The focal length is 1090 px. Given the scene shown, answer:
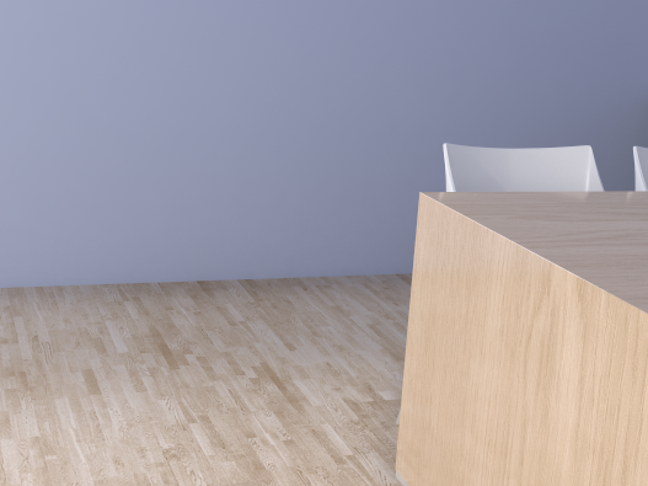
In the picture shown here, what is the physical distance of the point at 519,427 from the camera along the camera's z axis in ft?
6.83

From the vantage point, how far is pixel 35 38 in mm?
3788

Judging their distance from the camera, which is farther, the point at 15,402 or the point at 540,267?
the point at 15,402

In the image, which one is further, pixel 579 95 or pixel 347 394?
pixel 579 95

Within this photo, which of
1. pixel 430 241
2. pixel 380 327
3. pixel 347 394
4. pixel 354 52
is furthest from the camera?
pixel 354 52

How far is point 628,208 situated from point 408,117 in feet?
6.27

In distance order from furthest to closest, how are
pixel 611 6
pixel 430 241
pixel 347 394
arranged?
pixel 611 6 > pixel 347 394 > pixel 430 241

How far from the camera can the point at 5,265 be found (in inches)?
156

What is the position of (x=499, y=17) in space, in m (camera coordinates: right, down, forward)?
(0.70, -0.89, 4.33)

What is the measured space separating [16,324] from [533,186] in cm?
176

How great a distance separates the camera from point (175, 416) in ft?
9.71

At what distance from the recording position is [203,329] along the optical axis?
366cm

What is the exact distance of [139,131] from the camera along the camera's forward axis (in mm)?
3981

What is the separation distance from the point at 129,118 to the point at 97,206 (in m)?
0.34

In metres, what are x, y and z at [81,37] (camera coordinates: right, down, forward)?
(-0.83, -0.71, 3.84)

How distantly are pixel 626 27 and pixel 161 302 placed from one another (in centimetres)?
223

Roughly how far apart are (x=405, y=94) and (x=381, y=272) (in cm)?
73

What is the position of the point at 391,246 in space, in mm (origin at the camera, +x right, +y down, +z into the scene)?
(276, 15, 4429)

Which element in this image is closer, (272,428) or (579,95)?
(272,428)

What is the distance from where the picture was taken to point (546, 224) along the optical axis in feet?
7.41

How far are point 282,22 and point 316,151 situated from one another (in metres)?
0.51

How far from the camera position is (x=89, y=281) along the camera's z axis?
4064 millimetres

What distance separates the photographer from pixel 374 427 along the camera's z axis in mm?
2960
